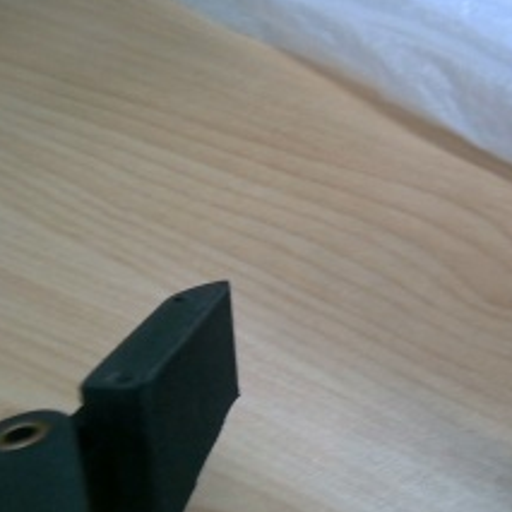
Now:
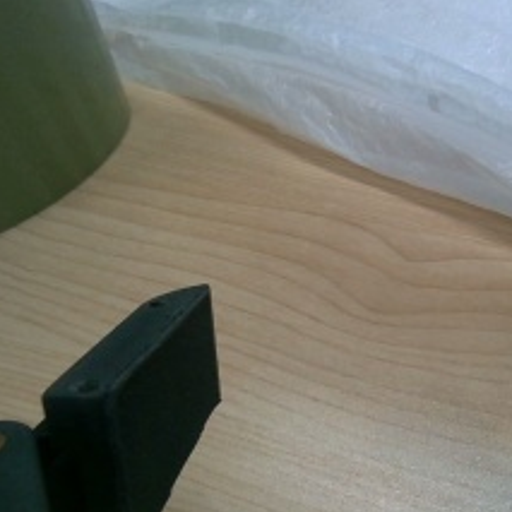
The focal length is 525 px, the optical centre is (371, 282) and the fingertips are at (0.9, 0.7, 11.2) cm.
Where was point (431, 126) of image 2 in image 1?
out of view
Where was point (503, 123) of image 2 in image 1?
out of view
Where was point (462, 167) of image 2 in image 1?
out of view
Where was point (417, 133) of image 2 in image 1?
out of view
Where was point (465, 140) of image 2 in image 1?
out of view
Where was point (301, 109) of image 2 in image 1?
[417, 78]
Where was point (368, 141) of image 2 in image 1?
[490, 121]
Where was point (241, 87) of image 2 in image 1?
[351, 47]
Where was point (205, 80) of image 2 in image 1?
[310, 34]
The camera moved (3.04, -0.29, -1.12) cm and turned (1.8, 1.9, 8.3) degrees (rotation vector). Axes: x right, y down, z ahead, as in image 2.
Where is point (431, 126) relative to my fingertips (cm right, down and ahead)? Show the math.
Match in image 1: out of view, so can't triangulate
Depth by eye ~ 19.8 cm
Right of the camera = (x - centre x) * depth / focal length = (431 - 371) * 19.8 / 525 = 2.3 cm
Down from the camera = (y - centre y) * depth / focal length = (126 - 282) * 19.8 / 525 = -5.9 cm
Offset = (right, down, depth) - fingertips = (2.3, -5.9, 19.8) - (0.9, 0.7, 11.2) = (1.4, -6.6, 8.6) cm
Between the fingers? no
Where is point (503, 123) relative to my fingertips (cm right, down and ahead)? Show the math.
Match in image 1: out of view, so can't triangulate
Depth by eye ~ 18.6 cm
Right of the camera = (x - centre x) * depth / focal length = (503 - 371) * 18.6 / 525 = 4.7 cm
Down from the camera = (y - centre y) * depth / focal length = (123 - 282) * 18.6 / 525 = -5.6 cm
Offset = (right, down, depth) - fingertips = (4.7, -5.6, 18.6) - (0.9, 0.7, 11.2) = (3.8, -6.3, 7.4) cm
Between the fingers? no
